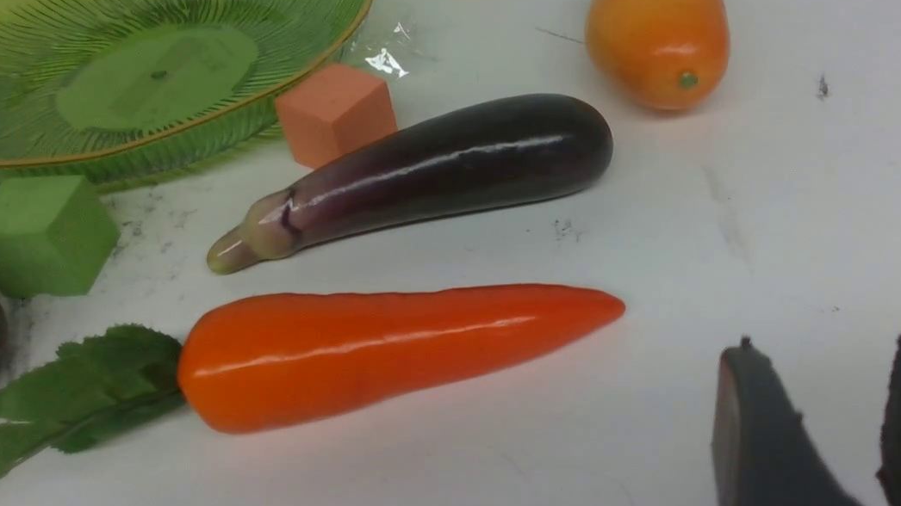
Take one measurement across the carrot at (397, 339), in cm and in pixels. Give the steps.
True span ≈ 14.9 cm
Edges: (178, 376), (622, 302)
Apparent span = √((622 - 178)² + (376 - 302)²) = 450 px
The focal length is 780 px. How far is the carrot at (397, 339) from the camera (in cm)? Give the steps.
Depth = focal length · true span / apparent span = 780 · 14.9 / 450 = 25.8 cm
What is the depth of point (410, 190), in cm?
30.9
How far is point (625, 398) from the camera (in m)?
0.262
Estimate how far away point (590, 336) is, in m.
0.281
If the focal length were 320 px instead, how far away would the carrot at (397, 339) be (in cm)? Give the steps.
Depth = focal length · true span / apparent span = 320 · 14.9 / 450 = 10.6 cm
